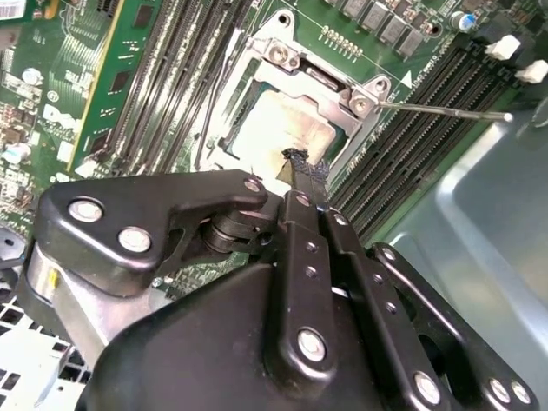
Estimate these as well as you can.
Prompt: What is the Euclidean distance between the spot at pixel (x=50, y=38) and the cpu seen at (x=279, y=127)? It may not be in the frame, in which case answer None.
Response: approximately 11.3cm

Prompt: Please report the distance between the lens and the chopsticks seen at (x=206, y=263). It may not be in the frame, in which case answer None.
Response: None

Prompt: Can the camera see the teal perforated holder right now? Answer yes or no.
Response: no

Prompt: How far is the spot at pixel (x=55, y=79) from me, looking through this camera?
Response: approximately 16.6cm

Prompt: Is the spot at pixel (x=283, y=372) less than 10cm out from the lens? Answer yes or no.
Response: yes

